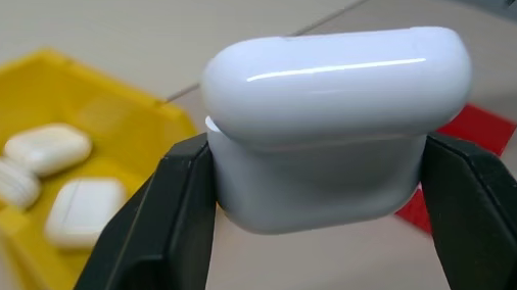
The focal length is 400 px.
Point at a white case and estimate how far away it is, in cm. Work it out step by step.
Pixel: (334, 129)
Edge pixels: (208, 141), (450, 119)
Size in pixels = sqrt((450 - 208)**2 + (141 - 119)**2) = 243 px
Real size ~ 4.8 cm
Depth = focal length * real size / size in pixels = 400 * 4.8 / 243 = 7.9 cm
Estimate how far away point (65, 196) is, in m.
0.254
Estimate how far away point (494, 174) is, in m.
0.073
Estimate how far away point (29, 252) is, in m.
0.175
